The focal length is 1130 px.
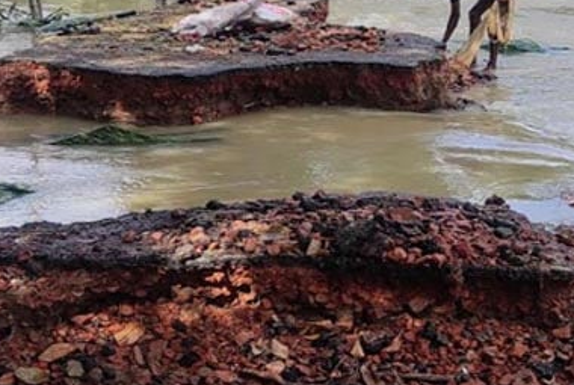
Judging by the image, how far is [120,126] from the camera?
7620 millimetres

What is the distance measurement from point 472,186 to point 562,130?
72.1 inches

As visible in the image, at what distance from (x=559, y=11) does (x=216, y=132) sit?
24.4 ft

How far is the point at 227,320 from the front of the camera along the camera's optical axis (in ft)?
13.2

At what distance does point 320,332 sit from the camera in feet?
13.3

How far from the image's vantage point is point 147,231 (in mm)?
4393

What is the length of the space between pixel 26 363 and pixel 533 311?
1798 millimetres

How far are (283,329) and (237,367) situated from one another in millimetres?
259

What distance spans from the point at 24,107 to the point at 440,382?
5.12 metres

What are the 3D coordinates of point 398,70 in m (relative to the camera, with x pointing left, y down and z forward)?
(-0.80, -0.89, 8.11)

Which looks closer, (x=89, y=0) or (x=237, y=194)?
(x=237, y=194)

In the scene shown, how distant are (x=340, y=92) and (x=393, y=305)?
4.29 metres

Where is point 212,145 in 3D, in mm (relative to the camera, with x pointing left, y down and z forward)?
(476, -299, 7209)

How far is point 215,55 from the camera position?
834 cm

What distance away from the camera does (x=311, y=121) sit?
309 inches

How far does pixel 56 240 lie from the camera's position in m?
4.35

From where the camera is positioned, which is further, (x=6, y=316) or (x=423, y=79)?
(x=423, y=79)

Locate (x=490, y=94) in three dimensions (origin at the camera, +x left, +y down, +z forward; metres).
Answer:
(-1.65, -0.80, 9.05)

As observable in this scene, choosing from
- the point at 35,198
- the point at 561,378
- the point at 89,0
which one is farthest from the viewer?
the point at 89,0

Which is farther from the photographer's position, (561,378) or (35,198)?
(35,198)

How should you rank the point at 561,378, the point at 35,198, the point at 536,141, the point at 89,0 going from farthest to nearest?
the point at 89,0
the point at 536,141
the point at 35,198
the point at 561,378

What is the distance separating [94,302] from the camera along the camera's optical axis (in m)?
4.09

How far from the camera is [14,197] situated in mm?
6050
